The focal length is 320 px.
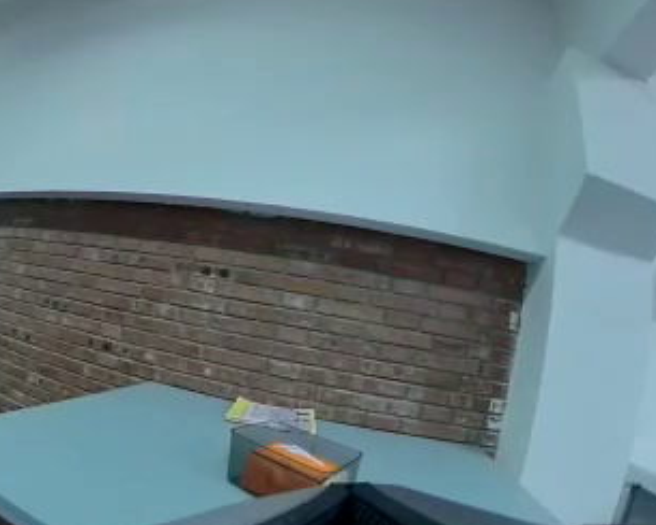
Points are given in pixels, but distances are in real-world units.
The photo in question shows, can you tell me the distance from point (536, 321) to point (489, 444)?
0.460 meters

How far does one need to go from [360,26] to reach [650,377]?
1.839 metres

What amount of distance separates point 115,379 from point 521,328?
1531mm

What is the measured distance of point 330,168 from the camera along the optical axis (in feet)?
3.495

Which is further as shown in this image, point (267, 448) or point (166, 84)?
point (166, 84)

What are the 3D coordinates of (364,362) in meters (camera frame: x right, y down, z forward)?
(0.120, 0.331, 1.039)

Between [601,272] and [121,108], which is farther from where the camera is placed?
[121,108]

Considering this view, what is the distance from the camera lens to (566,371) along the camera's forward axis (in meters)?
0.791

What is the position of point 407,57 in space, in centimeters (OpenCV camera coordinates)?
(28.6, -79.3, 116.2)

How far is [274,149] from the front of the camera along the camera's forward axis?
3.609 ft

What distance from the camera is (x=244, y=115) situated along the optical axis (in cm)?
114.6

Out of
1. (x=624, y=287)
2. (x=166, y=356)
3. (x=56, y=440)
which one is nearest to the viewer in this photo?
(x=56, y=440)

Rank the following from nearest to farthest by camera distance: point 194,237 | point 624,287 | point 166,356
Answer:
point 624,287 → point 166,356 → point 194,237

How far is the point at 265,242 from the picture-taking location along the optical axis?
116.9cm

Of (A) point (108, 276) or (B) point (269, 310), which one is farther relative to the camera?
(A) point (108, 276)

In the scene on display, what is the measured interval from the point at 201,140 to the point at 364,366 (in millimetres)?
977

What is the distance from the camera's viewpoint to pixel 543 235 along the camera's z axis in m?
0.961

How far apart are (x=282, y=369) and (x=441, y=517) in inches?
41.23

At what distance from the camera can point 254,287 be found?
3.720 feet

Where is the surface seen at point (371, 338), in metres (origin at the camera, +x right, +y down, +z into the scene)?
(0.143, 0.253, 1.057)

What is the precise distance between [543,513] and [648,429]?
3.105ft

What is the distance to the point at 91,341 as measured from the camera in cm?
114.6

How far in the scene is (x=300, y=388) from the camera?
1.036m
